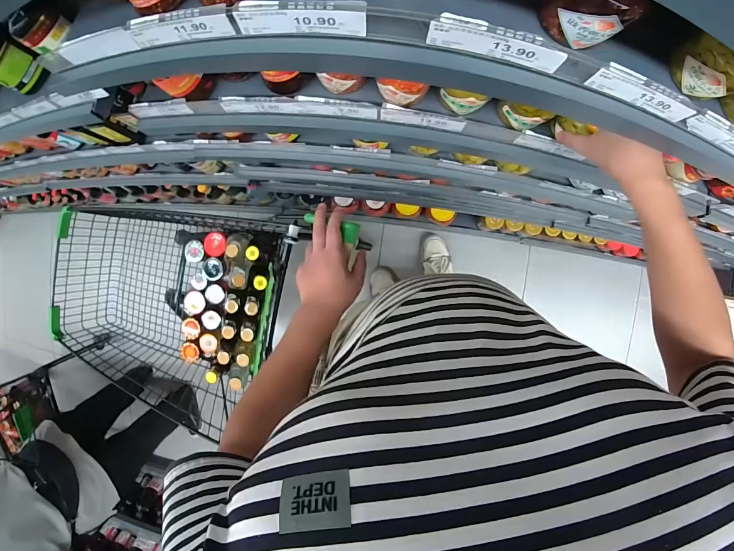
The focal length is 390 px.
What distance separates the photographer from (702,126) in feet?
0.752

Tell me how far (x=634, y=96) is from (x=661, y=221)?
0.133 meters

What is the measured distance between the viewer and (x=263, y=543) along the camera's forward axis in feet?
0.579

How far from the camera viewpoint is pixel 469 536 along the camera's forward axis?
15.3cm

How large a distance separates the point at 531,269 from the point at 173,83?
4.584 feet

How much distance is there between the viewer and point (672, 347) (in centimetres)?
31.8

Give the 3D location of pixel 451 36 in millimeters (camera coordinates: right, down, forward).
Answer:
(50, -174, 237)

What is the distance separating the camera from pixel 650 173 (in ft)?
0.968

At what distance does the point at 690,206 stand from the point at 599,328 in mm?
1100

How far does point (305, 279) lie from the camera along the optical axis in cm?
55.5

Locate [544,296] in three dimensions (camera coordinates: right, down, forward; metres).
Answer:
(0.723, 0.080, 1.465)

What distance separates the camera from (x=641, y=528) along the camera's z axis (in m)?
0.127

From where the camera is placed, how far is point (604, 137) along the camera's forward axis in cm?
33.3

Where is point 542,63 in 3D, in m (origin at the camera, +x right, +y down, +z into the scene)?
(0.123, -0.166, 0.240)

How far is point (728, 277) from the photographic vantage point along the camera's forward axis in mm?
1034
